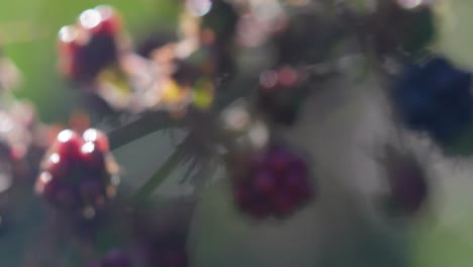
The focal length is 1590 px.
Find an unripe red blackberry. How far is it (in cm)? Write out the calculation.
Position in the image: (77, 172)
Edges: (62, 208), (95, 129)
Apparent size = sqrt((95 - 62)^2 + (208 - 129)^2) = 86 px
Real size ≈ 1.5 cm
Distance = focal length * real size / apparent size = 1590 * 1.5 / 86 = 27.7 cm
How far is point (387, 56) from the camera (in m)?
0.30
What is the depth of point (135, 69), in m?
0.31
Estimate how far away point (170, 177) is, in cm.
28.7
